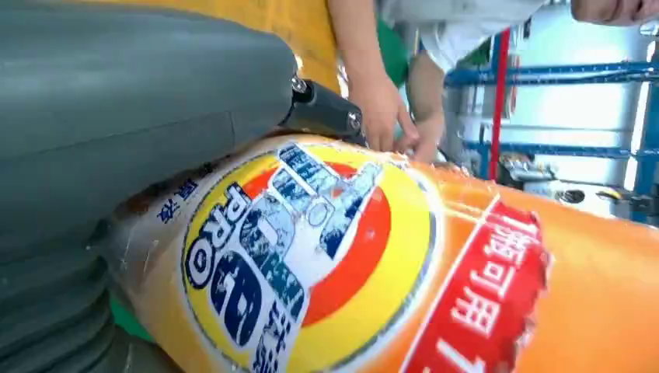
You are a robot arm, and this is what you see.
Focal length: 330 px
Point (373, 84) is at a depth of 46 centimetres.
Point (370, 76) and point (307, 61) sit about 9 centimetres from each other.
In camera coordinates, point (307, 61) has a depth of 45 centimetres.
